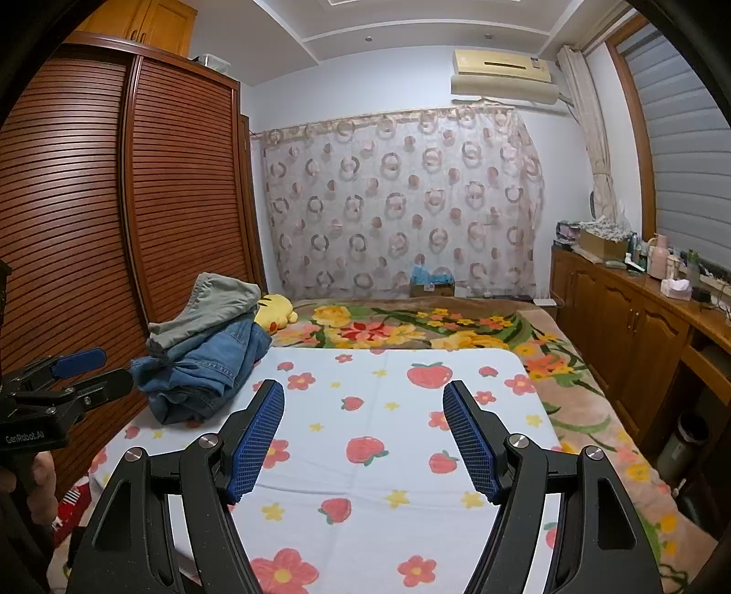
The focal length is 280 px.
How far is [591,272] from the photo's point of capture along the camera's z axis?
51.17 inches

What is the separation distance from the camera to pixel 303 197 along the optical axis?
210.2cm

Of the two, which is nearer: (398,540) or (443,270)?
(398,540)

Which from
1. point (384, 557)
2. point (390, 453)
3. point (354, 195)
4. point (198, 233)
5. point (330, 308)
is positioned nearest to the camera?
point (384, 557)

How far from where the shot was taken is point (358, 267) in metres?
2.207

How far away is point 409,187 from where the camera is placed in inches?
75.34

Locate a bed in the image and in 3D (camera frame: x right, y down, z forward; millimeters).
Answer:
(571, 411), at (554, 267, 595)

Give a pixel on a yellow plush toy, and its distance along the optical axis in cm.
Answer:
(274, 311), 126.2 cm

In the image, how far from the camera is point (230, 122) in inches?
42.20

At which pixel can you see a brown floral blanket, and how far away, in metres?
[411, 327], 1.277 metres

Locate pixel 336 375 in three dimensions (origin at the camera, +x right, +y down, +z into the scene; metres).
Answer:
(-0.053, 0.110, 0.494)

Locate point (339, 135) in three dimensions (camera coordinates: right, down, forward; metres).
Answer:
(-0.201, -1.335, 1.869)

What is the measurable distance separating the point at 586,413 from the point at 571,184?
1.846 meters

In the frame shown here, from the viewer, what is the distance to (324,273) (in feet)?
7.525

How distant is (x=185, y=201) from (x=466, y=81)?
1.858m

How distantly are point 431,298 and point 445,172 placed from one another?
0.977 m

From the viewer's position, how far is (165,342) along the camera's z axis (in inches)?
13.67

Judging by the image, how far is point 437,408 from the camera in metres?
0.387

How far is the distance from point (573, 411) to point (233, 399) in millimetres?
808

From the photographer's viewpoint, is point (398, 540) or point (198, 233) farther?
point (198, 233)
